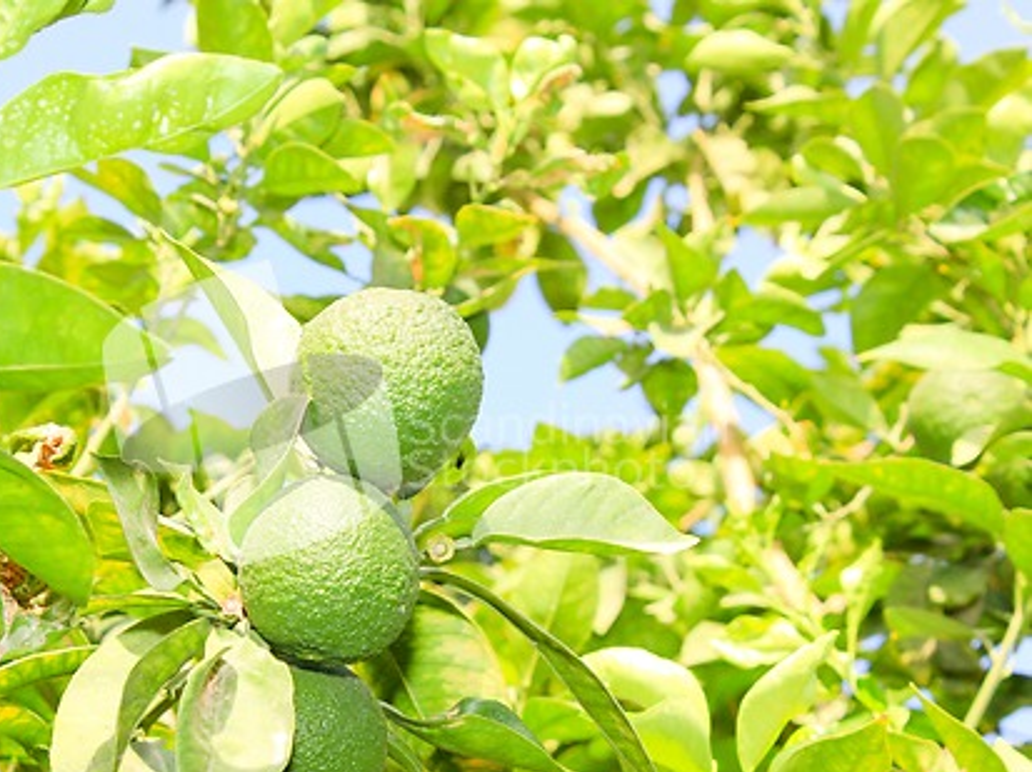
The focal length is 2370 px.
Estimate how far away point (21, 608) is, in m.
0.736
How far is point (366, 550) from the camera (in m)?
0.674
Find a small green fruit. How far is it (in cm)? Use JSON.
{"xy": [328, 570], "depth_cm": 66.7}
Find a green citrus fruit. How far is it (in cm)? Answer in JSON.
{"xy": [388, 386], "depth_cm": 69.4}
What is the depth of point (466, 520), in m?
0.712
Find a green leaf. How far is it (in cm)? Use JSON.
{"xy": [118, 113], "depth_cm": 69.2}
